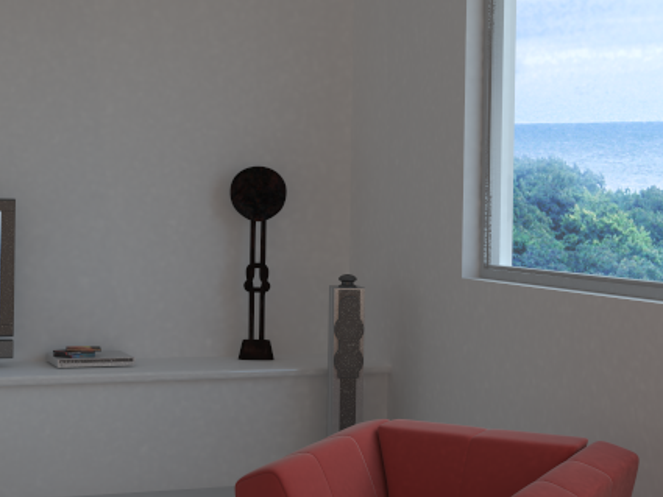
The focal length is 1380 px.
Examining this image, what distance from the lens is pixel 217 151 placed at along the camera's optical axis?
818cm

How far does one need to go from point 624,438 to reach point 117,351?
128 inches

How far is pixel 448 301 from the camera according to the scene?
23.9 feet

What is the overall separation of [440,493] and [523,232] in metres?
2.06

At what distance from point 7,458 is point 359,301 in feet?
6.67

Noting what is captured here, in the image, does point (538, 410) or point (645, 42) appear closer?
point (645, 42)

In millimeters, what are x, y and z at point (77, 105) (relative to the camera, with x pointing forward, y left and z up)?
(7856, 1451, 819)

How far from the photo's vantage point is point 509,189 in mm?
6937

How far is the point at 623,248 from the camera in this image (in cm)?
601

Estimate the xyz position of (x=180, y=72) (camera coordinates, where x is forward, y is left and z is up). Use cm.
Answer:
(807, 89, 103)

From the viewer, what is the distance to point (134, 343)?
8.03m

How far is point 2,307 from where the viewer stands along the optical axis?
7502 mm

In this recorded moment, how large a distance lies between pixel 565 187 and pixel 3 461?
3.20 m

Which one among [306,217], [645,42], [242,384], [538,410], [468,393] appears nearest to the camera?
[645,42]

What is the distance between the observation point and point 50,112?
25.6 ft

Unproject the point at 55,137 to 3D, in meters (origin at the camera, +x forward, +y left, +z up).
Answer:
(7.82, 1.57, 0.63)

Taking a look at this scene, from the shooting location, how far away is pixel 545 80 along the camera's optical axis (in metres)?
6.61

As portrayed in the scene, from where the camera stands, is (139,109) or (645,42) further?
(139,109)

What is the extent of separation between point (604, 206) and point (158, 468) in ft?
9.46

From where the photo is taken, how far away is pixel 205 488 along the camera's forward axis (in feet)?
24.9

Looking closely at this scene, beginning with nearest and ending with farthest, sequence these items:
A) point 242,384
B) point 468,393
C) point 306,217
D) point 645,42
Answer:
point 645,42
point 468,393
point 242,384
point 306,217

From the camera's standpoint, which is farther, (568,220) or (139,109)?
(139,109)

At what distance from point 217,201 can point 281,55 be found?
3.18ft
